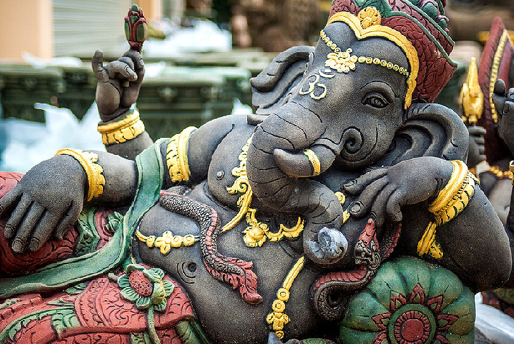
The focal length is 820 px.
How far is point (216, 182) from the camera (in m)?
1.394
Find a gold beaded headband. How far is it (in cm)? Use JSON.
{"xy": [371, 30], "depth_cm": 125.6}
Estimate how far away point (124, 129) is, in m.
1.552
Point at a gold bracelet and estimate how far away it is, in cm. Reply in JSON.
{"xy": [448, 207], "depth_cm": 126.1}
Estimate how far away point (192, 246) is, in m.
1.354
